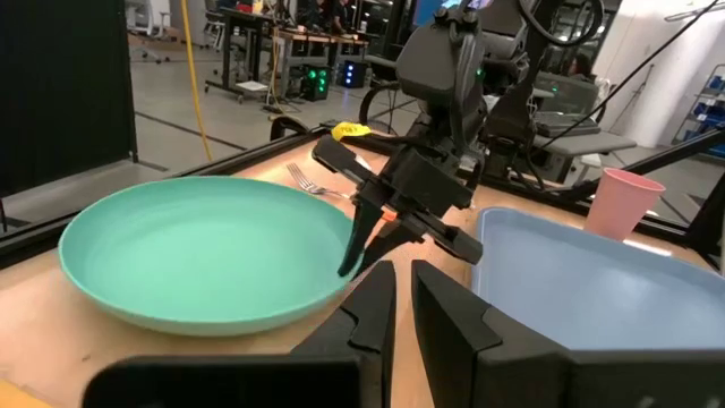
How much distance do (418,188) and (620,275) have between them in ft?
1.287

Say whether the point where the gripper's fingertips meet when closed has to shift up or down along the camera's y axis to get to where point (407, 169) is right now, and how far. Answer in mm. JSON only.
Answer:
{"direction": "up", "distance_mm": 51}

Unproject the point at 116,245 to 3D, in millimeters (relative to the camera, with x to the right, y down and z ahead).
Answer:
(-236, 35, 344)

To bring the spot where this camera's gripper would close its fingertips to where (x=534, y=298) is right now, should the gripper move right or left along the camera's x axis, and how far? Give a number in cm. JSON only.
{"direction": "right", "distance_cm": 18.5}

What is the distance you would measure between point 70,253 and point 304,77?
4.106 metres

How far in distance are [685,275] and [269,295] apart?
588 mm

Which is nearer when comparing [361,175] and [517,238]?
[361,175]

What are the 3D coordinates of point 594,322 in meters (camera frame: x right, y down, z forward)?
(0.255, 0.128, 0.405)

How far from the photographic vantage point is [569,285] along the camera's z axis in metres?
0.466

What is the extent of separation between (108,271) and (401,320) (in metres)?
0.268

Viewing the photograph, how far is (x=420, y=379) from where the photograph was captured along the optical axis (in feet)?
0.964

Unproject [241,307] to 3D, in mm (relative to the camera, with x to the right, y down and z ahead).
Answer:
(-108, 87, 320)

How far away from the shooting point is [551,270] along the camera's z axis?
490mm

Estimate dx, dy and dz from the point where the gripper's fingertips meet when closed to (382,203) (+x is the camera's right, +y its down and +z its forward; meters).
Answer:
(0.005, -0.023, 0.225)

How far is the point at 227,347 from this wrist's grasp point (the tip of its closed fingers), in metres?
0.227

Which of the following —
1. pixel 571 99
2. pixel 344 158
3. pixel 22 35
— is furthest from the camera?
pixel 571 99

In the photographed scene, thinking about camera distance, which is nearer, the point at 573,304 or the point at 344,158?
the point at 344,158

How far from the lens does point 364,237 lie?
342mm

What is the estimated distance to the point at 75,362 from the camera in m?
0.247

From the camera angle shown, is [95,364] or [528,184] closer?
[95,364]

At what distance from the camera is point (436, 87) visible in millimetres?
272

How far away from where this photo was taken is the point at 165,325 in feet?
0.863

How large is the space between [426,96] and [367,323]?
24.1 cm

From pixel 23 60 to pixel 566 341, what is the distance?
2479mm

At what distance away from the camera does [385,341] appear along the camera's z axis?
0.064m

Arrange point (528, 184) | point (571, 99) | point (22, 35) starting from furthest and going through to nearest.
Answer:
1. point (571, 99)
2. point (22, 35)
3. point (528, 184)

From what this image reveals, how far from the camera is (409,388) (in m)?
0.284
